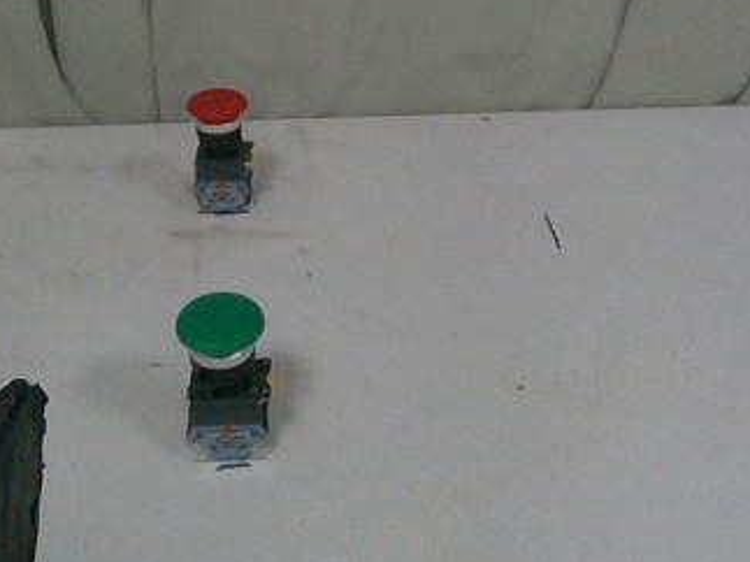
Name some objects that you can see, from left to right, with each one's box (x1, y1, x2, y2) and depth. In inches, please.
1. green push button: [176, 293, 265, 367], 15.7 in
2. red push button: [188, 88, 248, 128], 22.8 in

